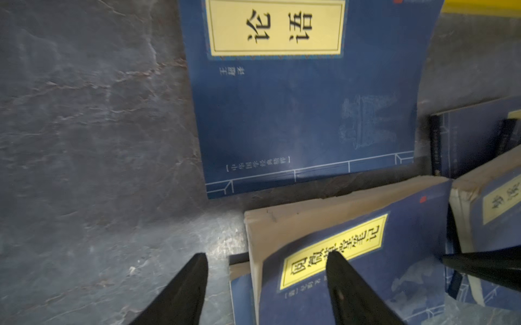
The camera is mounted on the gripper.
The navy book at 304,72: how do the jaws need to move on all three axes to get there in millimetres? Use a full sentence. -> Expressed in the hand's own frame, the displacement to the navy book at 304,72 is 30 millimetres right, 81 millimetres up and 80 millimetres forward.
How far does the camera sit from the pale-yellow title label at 357,240 in millimetres? Use a full sentence. -> The pale-yellow title label at 357,240 sits 128 millimetres from the camera.
what sideways move puts the gripper in line with the pale-yellow title label at 357,240 in millimetres? Use a full sentence. -> Seen from the wrist camera, the pale-yellow title label at 357,240 is offset from the fingertips by 66 millimetres right.
